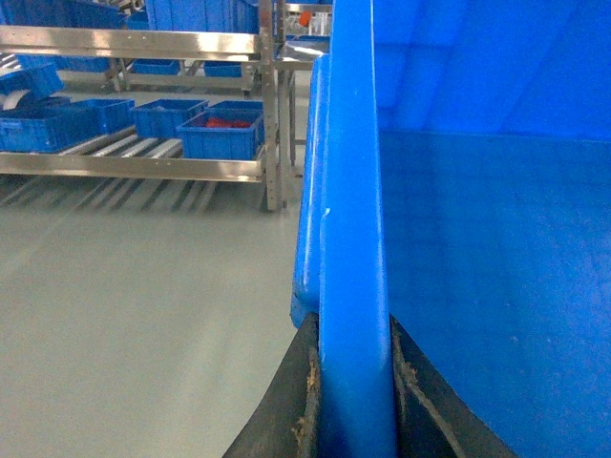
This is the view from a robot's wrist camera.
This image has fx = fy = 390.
Camera-to-spot at pixel <424, 427> range?

Estimated at 6.5 centimeters.

Is the spot at pixel <121, 141> or is the spot at pixel <530, 408> the farther one from the camera?

The spot at pixel <121, 141> is further away.

Which is nearest the camera out of the spot at pixel <151, 122> and the spot at pixel <578, 122>?

The spot at pixel <578, 122>, it seems.

